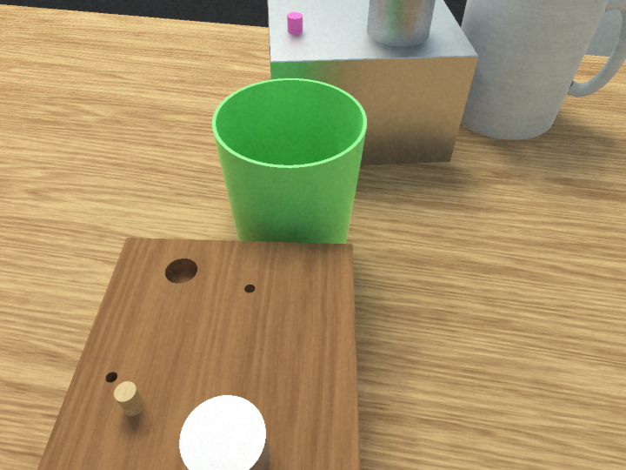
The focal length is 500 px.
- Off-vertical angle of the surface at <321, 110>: 3°
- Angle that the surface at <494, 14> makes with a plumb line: 0°
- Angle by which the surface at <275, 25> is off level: 0°
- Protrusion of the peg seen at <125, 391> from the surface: 1.1 cm
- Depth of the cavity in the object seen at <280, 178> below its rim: 8.3 cm
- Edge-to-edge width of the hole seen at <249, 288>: 0.4 cm
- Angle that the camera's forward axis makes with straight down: 43°
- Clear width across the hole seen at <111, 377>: 0.4 cm
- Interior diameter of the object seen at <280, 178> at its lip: 6.8 cm
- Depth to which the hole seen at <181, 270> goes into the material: 0.8 cm
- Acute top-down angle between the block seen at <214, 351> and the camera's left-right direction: 88°
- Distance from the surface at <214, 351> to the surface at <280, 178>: 7.5 cm
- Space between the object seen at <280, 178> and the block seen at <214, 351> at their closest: 1.2 cm
